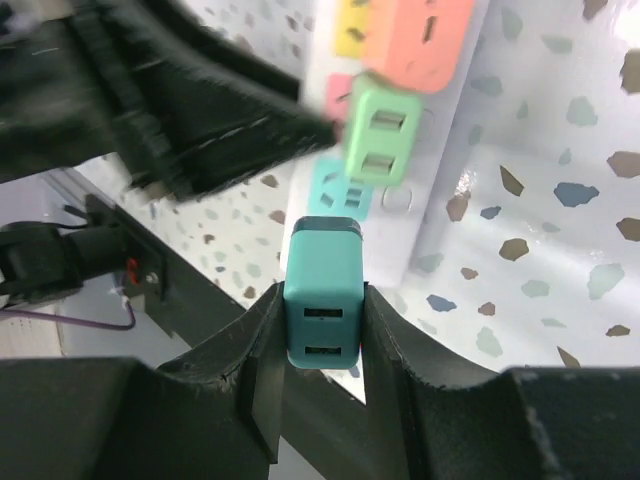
Where along the depth axis is the spot at pixel 308,330, counting from the camera?
Answer:
98 mm
From this vantage point, how far off is the spot at pixel 190,314?
Answer:
466 mm
Measure how much further back the spot at pixel 317,444 is relative to the spot at pixel 587,453.
Answer:
340 mm
dist the spot at pixel 308,330 to the spot at pixel 220,318?
Answer:
352 mm
How much distance lies between the spot at pixel 317,444 and the spot at pixel 587,453, point to point?
Answer:
382 mm
camera distance: the spot at pixel 220,318 less than the spot at pixel 545,147?
Answer:
no
